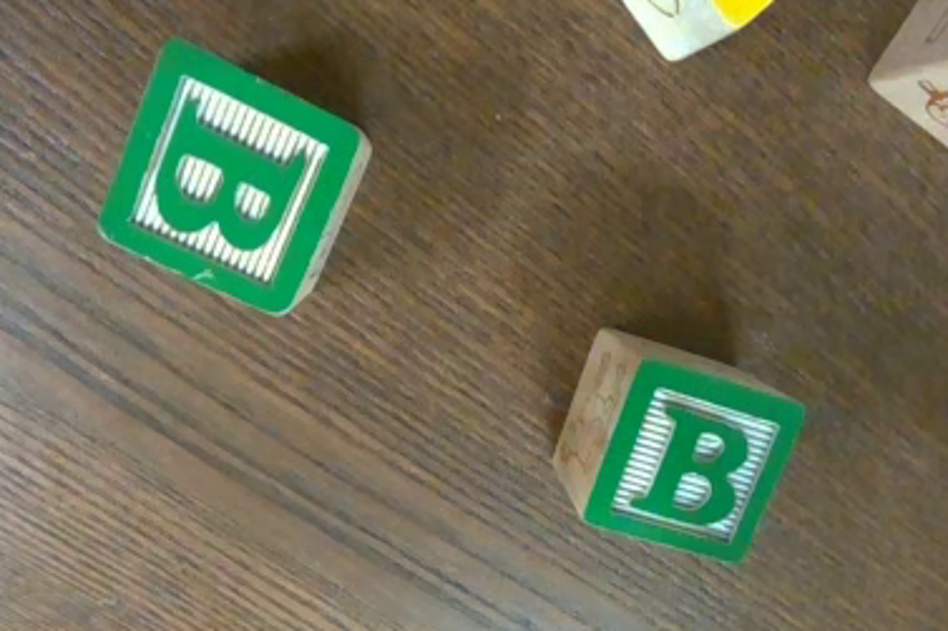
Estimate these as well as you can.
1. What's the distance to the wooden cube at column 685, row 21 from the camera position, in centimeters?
12.8
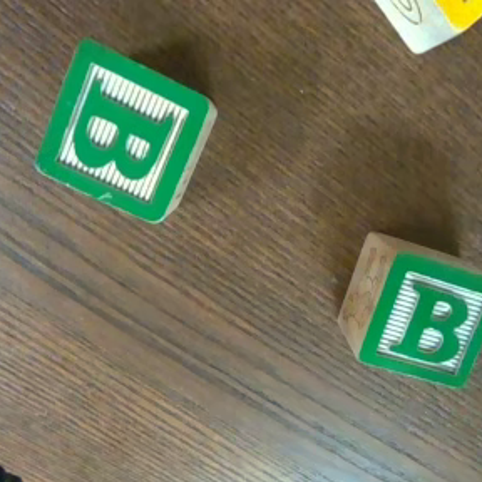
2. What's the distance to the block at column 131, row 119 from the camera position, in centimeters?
11.7
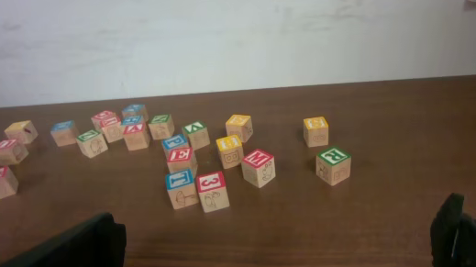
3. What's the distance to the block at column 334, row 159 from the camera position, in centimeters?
35.0
